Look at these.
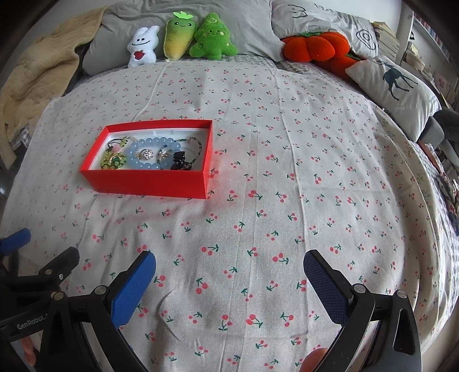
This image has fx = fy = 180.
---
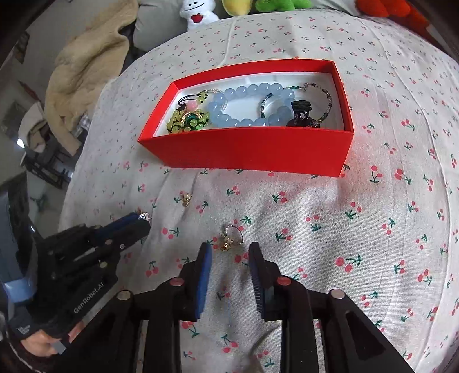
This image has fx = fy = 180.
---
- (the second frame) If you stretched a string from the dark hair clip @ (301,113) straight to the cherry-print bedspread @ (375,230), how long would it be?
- about 9.9 centimetres
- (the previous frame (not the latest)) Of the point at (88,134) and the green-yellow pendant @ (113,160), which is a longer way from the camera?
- the point at (88,134)
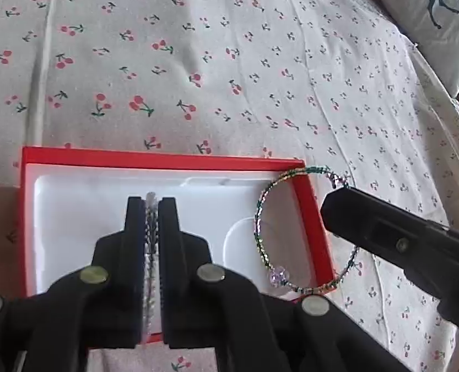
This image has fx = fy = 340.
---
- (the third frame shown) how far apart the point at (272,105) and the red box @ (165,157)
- about 18.1 centimetres
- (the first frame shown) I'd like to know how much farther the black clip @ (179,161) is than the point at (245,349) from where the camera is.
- about 6.6 centimetres
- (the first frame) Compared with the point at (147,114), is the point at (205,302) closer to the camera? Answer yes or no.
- yes
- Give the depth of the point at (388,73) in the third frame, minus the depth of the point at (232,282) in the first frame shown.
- 31.7 centimetres
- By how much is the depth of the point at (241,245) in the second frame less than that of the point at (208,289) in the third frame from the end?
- 3.4 centimetres
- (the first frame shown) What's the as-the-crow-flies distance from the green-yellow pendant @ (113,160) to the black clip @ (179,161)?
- about 8.9 centimetres
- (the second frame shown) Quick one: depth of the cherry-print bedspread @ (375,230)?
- about 9.4 centimetres
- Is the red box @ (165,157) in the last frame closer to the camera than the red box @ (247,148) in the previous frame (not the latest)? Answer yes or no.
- no
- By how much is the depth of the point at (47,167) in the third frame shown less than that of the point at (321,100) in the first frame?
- 19.7 centimetres
